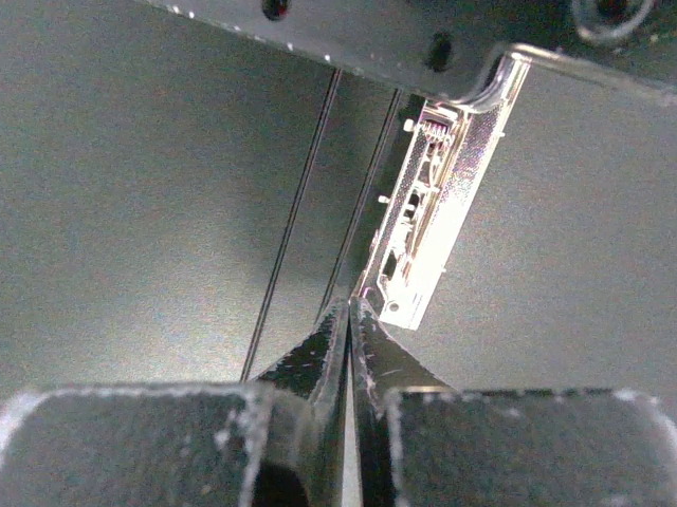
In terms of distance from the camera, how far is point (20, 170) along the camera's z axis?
0.456 ft

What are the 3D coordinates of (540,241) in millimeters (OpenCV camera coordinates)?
(69, -4, 154)

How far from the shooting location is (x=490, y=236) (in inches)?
6.00

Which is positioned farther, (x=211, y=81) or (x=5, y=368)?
(x=5, y=368)

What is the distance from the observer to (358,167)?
14.3cm

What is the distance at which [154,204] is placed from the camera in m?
0.14

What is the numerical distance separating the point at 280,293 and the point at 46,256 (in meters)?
0.08

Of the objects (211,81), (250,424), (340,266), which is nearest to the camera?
(250,424)

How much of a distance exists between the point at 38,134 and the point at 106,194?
0.97 inches

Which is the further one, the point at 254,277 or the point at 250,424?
the point at 254,277

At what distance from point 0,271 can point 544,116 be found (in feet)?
0.59

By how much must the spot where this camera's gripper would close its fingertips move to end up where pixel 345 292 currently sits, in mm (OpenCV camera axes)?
(-1, -5, 8)

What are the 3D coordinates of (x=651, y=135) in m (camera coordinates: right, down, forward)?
(0.101, -0.038, 0.143)

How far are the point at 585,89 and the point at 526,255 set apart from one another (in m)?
0.06

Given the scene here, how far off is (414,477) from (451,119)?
0.12 metres

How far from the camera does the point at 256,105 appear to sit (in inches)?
5.33

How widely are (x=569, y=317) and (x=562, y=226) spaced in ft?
0.12

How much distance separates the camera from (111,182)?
141 mm

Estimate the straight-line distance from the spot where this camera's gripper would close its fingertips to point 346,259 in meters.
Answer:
0.02

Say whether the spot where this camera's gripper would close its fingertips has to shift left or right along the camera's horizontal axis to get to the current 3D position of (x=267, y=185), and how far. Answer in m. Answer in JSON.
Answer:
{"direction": "left", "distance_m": 0.026}

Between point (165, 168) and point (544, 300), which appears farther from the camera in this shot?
point (544, 300)

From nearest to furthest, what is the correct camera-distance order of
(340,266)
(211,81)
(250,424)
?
(250,424), (211,81), (340,266)

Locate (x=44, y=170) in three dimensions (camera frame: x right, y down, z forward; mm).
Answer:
(-89, -25, 139)

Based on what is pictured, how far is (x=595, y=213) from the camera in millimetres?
152

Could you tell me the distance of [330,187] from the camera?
5.70 inches

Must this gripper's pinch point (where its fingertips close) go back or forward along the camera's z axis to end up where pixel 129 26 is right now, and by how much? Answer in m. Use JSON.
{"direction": "back", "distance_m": 0.022}

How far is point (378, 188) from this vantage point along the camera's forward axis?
14.5cm
